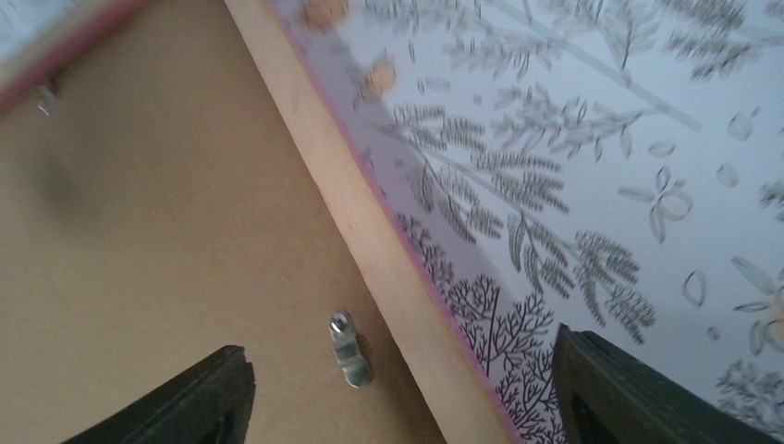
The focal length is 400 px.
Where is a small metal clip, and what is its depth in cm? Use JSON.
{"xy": [352, 361], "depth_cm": 12.0}
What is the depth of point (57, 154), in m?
0.180
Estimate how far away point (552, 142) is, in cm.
12.7
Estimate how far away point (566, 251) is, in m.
0.119
